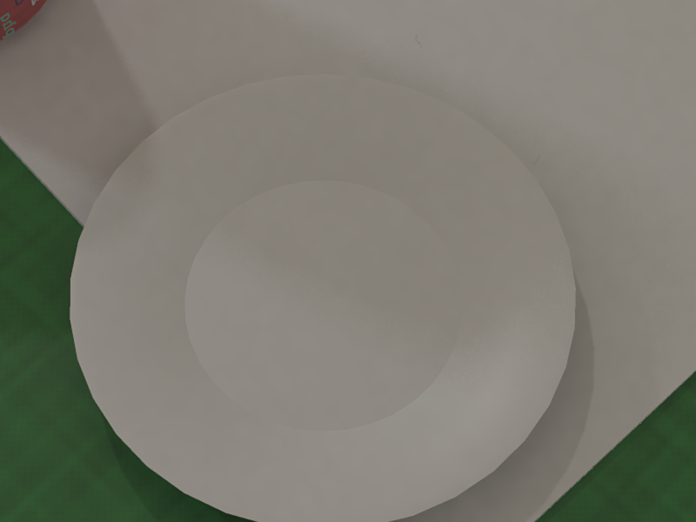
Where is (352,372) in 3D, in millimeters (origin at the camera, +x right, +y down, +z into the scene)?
(2, 35, 447)

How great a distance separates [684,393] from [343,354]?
0.360ft

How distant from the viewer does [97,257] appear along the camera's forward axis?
1.480 ft

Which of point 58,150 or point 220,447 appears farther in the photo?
point 58,150

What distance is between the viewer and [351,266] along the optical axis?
1.523 ft

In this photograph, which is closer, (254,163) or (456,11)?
(254,163)

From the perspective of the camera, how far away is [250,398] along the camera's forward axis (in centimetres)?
44.2

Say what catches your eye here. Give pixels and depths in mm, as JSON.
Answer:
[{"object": "plate", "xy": [323, 301], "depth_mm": 458}]

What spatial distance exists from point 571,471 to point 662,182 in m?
0.11

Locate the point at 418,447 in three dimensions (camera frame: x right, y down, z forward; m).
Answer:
(0.021, 0.056, 0.429)

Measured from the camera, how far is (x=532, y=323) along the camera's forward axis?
0.45m

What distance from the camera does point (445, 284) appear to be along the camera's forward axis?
462mm

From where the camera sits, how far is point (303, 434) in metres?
0.44

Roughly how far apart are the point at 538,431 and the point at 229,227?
12.0 cm

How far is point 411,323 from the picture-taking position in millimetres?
455

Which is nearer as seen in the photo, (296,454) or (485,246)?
(296,454)

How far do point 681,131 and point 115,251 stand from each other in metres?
0.20

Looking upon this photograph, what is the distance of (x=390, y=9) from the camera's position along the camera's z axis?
1.695 feet
